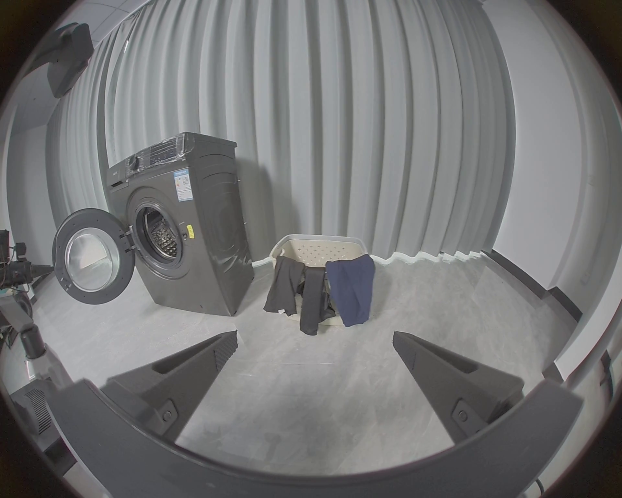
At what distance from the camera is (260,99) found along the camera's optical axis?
31.35 inches

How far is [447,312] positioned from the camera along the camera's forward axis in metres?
0.743

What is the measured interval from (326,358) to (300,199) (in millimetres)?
931

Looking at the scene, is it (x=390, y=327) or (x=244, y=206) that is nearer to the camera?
(x=390, y=327)

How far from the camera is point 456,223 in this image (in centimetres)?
110.6

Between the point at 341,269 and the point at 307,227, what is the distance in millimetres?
647

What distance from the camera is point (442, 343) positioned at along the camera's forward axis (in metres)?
0.588

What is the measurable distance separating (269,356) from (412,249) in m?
1.234

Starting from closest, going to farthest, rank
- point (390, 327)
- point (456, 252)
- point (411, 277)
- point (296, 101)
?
1. point (390, 327)
2. point (296, 101)
3. point (411, 277)
4. point (456, 252)

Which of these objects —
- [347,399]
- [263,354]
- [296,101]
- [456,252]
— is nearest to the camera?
[347,399]

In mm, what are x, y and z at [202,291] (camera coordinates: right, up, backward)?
(-521, -205, -703)

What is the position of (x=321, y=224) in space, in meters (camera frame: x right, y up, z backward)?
(0.070, 0.173, -1.202)

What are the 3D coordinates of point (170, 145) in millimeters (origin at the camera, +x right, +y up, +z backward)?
(-490, 358, -419)

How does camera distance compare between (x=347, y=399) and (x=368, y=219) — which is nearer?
(x=347, y=399)

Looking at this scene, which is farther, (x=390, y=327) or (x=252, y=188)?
(x=252, y=188)

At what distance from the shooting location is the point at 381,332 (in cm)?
69.3

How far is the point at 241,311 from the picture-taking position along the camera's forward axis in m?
0.836

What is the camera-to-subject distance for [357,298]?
0.582m

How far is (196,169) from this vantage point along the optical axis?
0.496m

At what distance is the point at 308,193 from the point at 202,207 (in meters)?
0.651

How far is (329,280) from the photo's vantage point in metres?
0.583

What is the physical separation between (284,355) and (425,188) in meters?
1.304

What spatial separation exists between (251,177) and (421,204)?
3.909 ft
